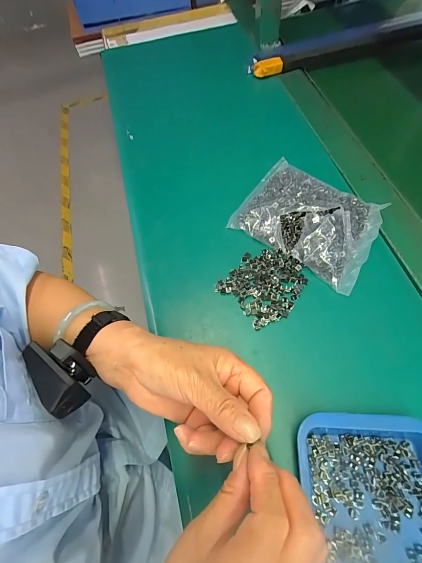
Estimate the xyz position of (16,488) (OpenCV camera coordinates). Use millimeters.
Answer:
(-120, 127, 180)

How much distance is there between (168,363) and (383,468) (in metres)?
0.210

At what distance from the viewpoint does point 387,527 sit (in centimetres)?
23.5

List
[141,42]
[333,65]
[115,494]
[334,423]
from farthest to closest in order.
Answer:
[141,42]
[333,65]
[115,494]
[334,423]

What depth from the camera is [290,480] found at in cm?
17.2

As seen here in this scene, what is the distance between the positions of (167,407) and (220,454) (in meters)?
0.061

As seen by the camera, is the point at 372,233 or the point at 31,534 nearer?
the point at 31,534

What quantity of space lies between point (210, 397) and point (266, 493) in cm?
6.5

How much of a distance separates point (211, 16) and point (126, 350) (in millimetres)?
768

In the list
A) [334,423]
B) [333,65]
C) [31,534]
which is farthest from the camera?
[333,65]

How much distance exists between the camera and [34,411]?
22.8cm

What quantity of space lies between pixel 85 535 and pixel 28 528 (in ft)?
0.238

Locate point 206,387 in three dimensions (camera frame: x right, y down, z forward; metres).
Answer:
(-0.003, 0.075, 0.207)

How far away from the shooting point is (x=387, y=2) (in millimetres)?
717

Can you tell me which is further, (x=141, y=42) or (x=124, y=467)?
(x=141, y=42)

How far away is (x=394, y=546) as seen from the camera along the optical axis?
0.229 metres

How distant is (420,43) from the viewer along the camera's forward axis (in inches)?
22.35

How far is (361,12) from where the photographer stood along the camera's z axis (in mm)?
722

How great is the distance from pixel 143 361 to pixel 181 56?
31.20 inches

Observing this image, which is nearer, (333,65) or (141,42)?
(333,65)

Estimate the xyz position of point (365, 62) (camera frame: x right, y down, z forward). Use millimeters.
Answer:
(305, -431, 575)

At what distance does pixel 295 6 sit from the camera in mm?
697

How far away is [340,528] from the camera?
0.235 metres
